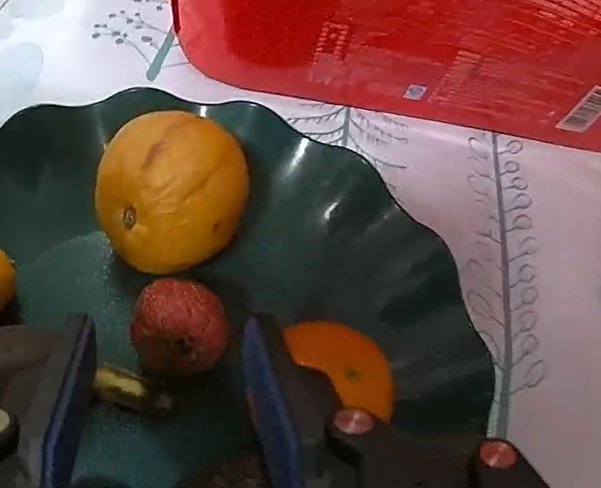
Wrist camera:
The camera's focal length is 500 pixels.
distance camera the spot at x=52, y=244 The camera is separated from the spot at x=52, y=244 by 174 millimetres.
What is the distance between the camera and the spot at x=386, y=0? The spot at x=386, y=0 appears at a camera distance of 169 millimetres.
the spot at x=455, y=398 further from lens than the spot at x=537, y=98 no
Using depth, how far is the spot at x=537, y=98 from the spot at x=559, y=442? The distance of the spot at x=537, y=98 from the spot at x=559, y=442 is about 155 millimetres.
Can you tell how far the spot at x=559, y=442 is from the camera? The distance from the camera to the spot at x=559, y=442 is 182 millimetres.
Which is nearer to us in this shot, the spot at x=26, y=266 or the spot at x=161, y=139? Looking at the spot at x=26, y=266 and the spot at x=161, y=139, what sits nearer the lens is the spot at x=161, y=139.
Straight-line distance, the spot at x=52, y=244 to the spot at x=26, y=266? Going straight from the spot at x=52, y=244 to the spot at x=26, y=266 covers 14 millimetres.
